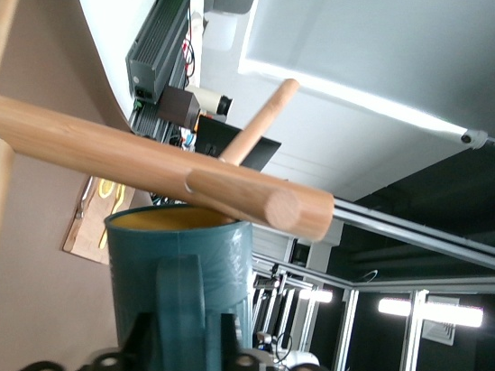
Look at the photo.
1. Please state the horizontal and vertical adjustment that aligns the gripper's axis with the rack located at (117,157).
3.0 cm to the left, then 8.2 cm up
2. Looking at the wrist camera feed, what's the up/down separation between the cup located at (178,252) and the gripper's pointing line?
4.2 cm up
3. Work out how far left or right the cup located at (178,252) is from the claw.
0.2 cm to the left
